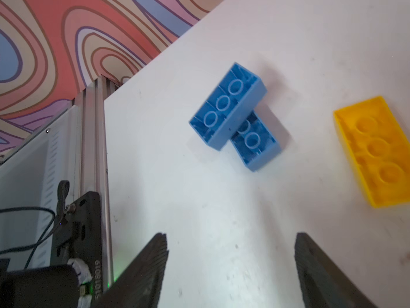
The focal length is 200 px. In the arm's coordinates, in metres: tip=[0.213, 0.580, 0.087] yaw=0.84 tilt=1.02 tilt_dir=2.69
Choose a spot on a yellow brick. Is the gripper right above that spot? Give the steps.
Yellow brick: at (383, 152)
Going straight down, the gripper lands at: (263, 243)
Gap right in the picture ≈ 0.088 m
Gap up in the picture ≈ 0.047 m
Picture right, in the arm's axes = (cos(yaw), sin(yaw)) = (cos(0.84), sin(0.84)) = (0.667, 0.745)
Picture up, in the arm's axes = (-sin(yaw), cos(yaw)) = (-0.745, 0.667)
Move = gap right * picture right + gap up * picture up = 0.088 * (0.667, 0.745) + 0.047 * (-0.745, 0.667) = (0.024, 0.097) m
Goal = tip + move = (0.213, 0.580) + (0.024, 0.097) = (0.237, 0.677) m
Distance to move = sqrt(0.024^2 + 0.097^2) = 0.100 m
Lined up (within 0.02 m)? 0.100 >= 0.02, so no
